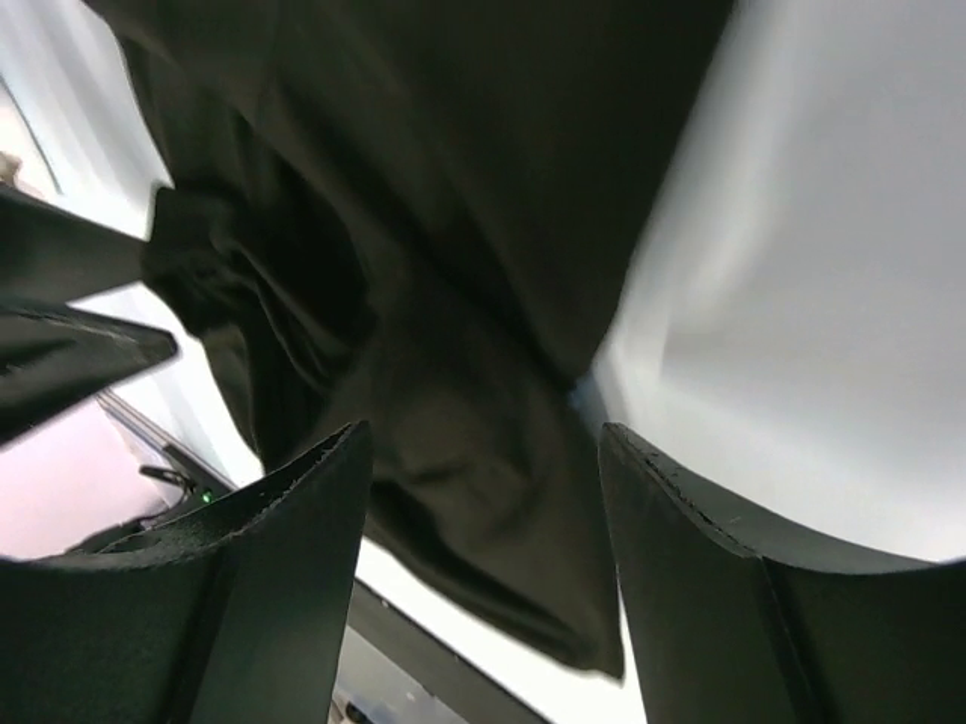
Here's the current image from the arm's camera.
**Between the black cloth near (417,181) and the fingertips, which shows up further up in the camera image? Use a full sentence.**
In the camera image, the black cloth near (417,181) appears further up.

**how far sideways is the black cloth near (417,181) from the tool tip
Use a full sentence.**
To line the gripper up with the black cloth near (417,181), it needs to move 2 cm left.

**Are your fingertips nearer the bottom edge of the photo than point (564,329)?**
Yes.

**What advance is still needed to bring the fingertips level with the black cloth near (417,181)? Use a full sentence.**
Measured along the approach axis, the fingertips are short of the black cloth near (417,181) by 6 cm.

